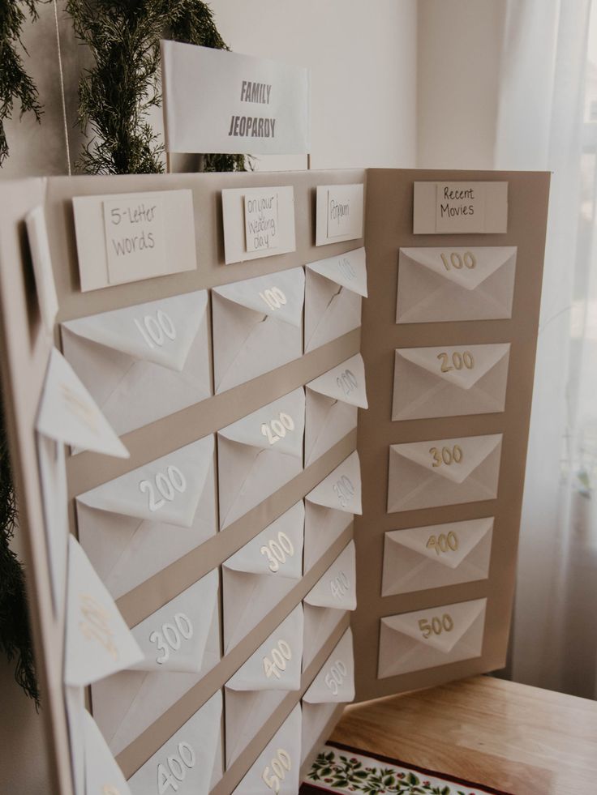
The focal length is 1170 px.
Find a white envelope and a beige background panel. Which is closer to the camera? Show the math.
White envelope: at (166, 675), depth ≈ 139.7 cm
Beige background panel: at (388, 433), depth ≈ 192.3 cm
Comparison: 139.7 < 192.3
Answer: white envelope
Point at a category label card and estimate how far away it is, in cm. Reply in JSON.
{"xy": [134, 237], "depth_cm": 125.0}
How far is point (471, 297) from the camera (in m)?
1.872
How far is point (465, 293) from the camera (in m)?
1.866
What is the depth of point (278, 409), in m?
1.571
